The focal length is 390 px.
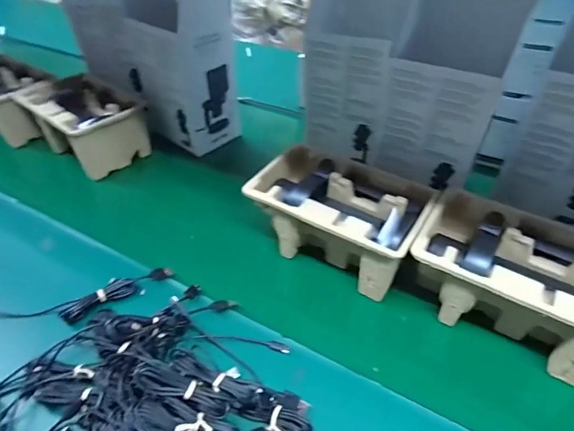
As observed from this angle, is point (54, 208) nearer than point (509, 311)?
No

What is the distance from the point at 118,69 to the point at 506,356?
3.092 feet

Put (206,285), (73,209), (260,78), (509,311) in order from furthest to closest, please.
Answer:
(260,78) → (206,285) → (73,209) → (509,311)

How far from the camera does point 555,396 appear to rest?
460 mm

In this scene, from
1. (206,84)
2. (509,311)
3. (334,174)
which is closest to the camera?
(509,311)

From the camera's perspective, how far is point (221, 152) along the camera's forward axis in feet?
2.828

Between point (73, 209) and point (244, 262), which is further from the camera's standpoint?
point (244, 262)

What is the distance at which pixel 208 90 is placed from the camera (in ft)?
2.317

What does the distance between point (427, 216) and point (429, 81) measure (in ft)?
0.636

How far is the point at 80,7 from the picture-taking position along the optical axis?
80.0 cm

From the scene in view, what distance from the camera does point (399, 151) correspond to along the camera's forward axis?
628 mm

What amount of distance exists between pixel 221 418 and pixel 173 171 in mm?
577

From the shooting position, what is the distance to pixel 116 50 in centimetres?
89.9

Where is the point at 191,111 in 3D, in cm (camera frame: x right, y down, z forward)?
(-17.4, -18.9, 71.4)

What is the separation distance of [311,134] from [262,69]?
1.954 feet

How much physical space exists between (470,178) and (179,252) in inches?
26.43

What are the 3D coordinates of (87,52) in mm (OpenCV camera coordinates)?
(-427, -349, 842)

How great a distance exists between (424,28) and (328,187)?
298 mm

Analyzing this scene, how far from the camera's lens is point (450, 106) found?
0.536 metres

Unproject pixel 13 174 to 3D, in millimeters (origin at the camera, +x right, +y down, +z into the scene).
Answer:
(-577, -86, 830)

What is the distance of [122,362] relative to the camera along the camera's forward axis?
38.1 cm

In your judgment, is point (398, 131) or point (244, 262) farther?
point (244, 262)

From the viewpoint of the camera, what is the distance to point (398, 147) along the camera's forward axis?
2.037ft
